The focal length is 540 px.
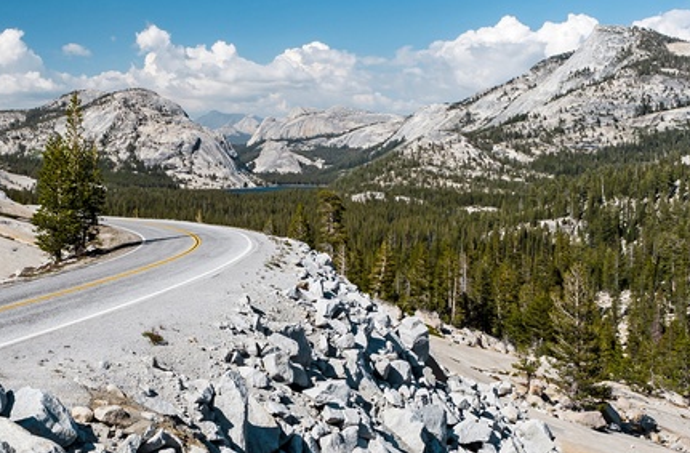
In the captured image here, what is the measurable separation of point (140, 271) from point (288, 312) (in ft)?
30.1

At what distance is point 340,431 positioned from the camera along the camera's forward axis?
505 inches

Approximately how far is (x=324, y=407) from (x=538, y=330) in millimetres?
65348

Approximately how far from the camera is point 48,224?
37.4m

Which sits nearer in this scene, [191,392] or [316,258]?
[191,392]

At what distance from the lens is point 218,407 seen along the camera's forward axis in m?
11.3

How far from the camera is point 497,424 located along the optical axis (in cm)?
2393

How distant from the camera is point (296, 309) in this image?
21.8 meters

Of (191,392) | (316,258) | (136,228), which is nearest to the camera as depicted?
(191,392)

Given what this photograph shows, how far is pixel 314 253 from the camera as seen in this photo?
38022 millimetres

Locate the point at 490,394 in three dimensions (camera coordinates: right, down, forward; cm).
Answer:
(752, 882, 3055)

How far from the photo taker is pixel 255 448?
11.0 metres

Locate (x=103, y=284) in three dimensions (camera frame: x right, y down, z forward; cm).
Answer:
(-1025, 245, 2215)

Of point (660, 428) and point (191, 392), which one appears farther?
point (660, 428)

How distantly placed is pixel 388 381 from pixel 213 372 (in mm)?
8500

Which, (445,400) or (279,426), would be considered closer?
(279,426)

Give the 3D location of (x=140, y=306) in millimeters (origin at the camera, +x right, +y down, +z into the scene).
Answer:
(-7098, 2757, 18264)

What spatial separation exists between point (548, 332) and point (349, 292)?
4866cm

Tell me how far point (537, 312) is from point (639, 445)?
1567 inches

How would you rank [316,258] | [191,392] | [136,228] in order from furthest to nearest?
[136,228]
[316,258]
[191,392]

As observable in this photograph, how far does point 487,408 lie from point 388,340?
6.14 meters

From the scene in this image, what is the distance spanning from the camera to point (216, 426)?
10.6m

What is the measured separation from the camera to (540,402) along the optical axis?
136ft
